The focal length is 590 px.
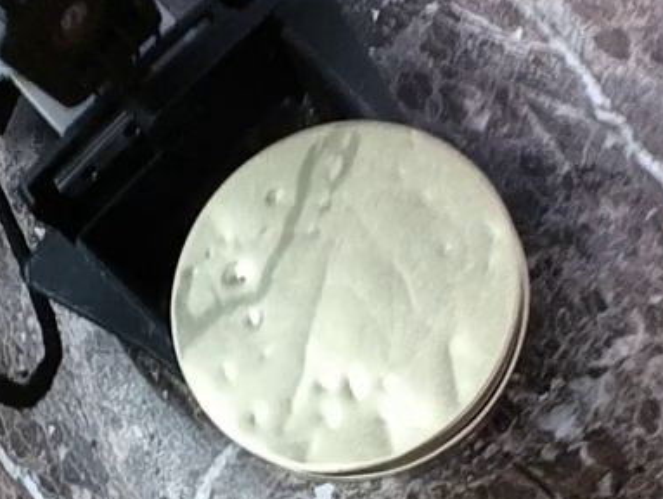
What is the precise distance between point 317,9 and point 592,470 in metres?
0.158

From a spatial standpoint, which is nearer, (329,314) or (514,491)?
(329,314)

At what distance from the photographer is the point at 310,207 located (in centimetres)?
13.7

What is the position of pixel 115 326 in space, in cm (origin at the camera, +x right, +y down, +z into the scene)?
(-6.0, 2.1, 15.6)

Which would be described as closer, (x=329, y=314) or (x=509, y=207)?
(x=329, y=314)

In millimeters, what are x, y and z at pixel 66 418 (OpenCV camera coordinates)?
(-104, 66, 211)

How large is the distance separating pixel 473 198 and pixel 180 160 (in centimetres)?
10.3

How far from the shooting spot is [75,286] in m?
0.159

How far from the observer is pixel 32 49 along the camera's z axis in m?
0.108

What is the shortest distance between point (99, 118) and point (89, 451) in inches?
4.85

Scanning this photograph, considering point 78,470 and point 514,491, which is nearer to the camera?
point 514,491

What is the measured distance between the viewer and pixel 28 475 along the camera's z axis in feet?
0.671

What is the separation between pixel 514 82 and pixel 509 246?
119 millimetres

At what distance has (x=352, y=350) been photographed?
12.1 centimetres

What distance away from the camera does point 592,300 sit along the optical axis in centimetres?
17.6

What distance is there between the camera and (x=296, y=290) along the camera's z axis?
130mm

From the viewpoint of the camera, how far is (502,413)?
171mm

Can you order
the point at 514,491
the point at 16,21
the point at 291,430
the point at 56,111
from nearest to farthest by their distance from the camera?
the point at 16,21
the point at 291,430
the point at 514,491
the point at 56,111

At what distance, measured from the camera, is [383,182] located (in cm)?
13.3

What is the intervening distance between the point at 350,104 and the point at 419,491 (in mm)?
114

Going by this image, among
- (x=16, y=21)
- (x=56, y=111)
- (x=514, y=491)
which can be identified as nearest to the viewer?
(x=16, y=21)

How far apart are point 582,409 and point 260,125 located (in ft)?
0.453

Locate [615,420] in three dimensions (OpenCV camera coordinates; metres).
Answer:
(0.087, 0.049, 0.160)
